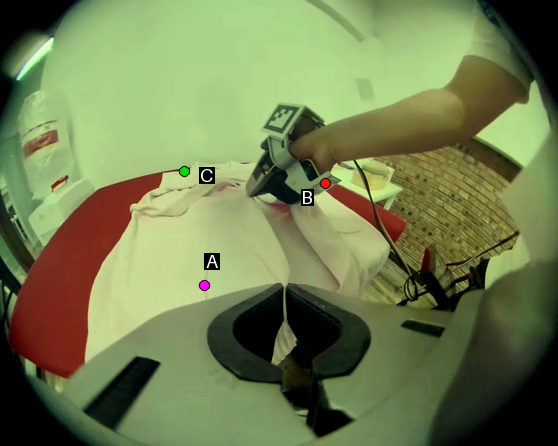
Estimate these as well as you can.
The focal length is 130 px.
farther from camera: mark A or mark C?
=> mark C
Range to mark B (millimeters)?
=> 176mm
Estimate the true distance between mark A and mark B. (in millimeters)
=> 205mm
